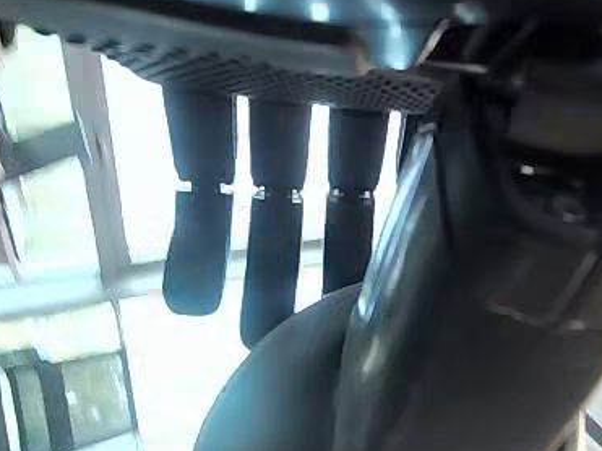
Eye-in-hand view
### How far is the spot at [411, 106] away from the spot at [244, 81]? (Unit: m) Roughly is fine. Just the number.
0.04

### How far does the spot at [244, 81] lie from the point of view of this shot? (Unit: m) Roughly is fine. Just the number.
0.11

### Work out how far the spot at [580, 356] is from the spot at [159, 52]. (Unit: m) Roughly is fine. Just the number.
0.07

